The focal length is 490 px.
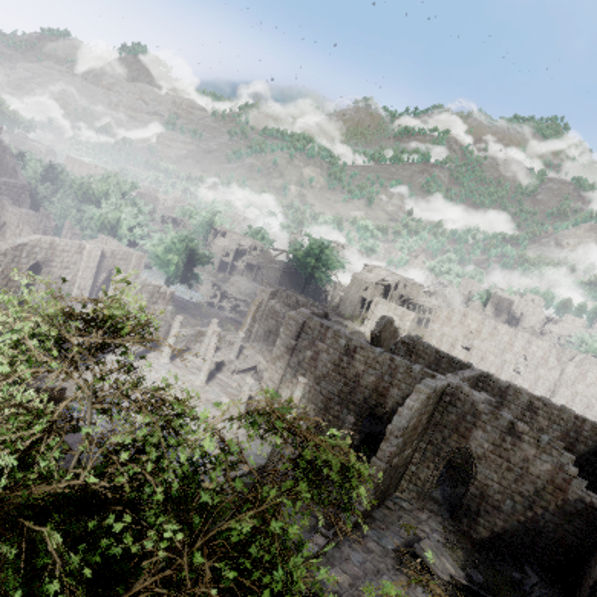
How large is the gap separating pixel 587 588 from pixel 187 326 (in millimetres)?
38418

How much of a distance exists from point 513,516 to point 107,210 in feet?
158

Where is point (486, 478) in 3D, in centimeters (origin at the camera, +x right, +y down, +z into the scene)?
(976, 938, 2473)

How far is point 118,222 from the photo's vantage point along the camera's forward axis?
56156mm

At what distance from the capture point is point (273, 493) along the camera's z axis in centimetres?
490

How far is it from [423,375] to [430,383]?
9.26ft

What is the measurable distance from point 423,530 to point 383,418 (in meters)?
13.9

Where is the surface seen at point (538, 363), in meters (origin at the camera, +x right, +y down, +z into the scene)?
(33.70, 9.30, 67.15)

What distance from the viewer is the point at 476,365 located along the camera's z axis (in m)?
72.3

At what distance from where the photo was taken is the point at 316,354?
100 ft

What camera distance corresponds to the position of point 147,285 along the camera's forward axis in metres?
33.3

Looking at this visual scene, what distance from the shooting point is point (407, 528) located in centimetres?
2344

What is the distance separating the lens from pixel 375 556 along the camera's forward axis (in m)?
20.6

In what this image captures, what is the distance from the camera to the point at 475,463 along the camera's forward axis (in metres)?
25.0

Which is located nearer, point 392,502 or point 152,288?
point 392,502

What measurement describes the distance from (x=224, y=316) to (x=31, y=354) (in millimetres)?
58308

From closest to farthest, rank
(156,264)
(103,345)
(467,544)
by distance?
(103,345)
(467,544)
(156,264)

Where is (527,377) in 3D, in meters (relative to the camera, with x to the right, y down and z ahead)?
(32.52, 11.34, 67.81)

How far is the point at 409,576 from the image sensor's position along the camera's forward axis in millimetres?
19953

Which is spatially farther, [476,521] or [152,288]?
[152,288]

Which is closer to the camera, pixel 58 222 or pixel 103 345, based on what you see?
pixel 103 345

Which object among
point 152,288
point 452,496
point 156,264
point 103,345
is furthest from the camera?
point 156,264

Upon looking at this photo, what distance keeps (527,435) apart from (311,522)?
11.6m
